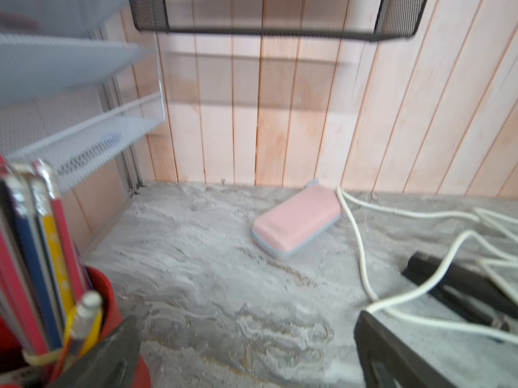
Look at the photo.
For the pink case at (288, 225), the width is 6.7 cm.
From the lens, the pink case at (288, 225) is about 30.6 cm away.
